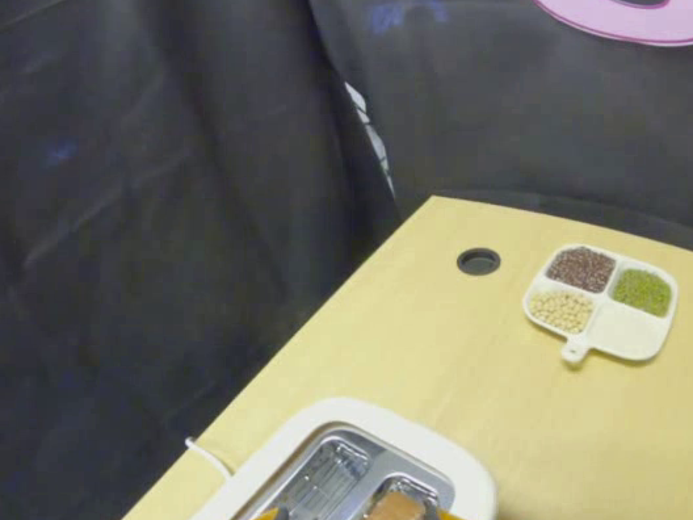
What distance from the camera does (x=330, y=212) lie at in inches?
28.70

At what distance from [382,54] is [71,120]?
44.1 centimetres

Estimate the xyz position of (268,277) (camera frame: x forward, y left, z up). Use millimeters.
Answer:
(687, 125, -30)

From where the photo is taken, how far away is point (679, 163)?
44.0cm

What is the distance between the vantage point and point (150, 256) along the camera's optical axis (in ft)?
1.823

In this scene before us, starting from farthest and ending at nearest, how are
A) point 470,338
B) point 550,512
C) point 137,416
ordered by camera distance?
point 137,416 > point 470,338 > point 550,512

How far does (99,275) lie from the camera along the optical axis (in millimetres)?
511

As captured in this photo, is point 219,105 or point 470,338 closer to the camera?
point 470,338

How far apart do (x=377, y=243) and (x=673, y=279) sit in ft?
1.718

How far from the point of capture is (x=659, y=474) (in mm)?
232

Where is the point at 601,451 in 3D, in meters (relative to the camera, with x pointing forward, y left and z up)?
(0.270, -0.209, -0.166)

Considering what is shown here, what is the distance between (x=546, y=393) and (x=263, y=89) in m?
0.581

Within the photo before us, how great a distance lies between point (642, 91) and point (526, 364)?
0.428m

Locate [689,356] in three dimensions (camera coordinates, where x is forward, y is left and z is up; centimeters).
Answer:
(31.4, -33.7, -8.5)

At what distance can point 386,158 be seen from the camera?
0.732 m

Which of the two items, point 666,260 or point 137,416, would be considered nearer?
point 666,260

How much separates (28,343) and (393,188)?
64.2 cm

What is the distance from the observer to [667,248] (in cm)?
45.4

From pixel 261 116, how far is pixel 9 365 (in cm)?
53.4

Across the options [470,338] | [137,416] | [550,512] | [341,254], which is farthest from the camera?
[341,254]

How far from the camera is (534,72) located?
1.603 feet

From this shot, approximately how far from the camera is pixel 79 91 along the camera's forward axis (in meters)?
0.431
